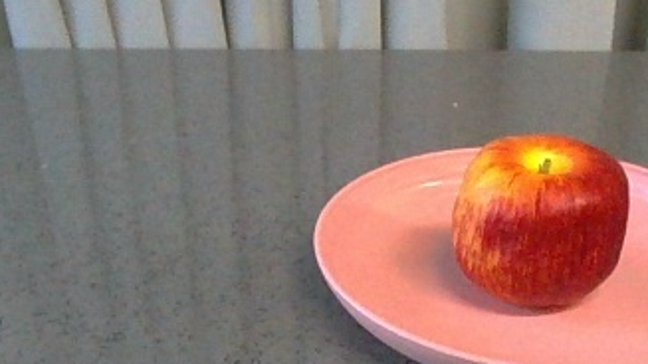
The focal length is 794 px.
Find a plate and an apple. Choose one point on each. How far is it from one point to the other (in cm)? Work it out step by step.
Plate: at (391, 269), depth ≈ 35.5 cm
Apple: at (540, 220), depth ≈ 29.4 cm
Offset in the image plane ≈ 5.8 cm
Depth offset = 35.5 - 29.4 = 6.1 cm
Distance = sqrt(offset in the image plane^2 + depth offset^2) = sqrt(5.8^2 + 6.1^2) = 8.4 cm
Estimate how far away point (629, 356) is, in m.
0.31
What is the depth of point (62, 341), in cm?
32.1
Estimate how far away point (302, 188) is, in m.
0.45
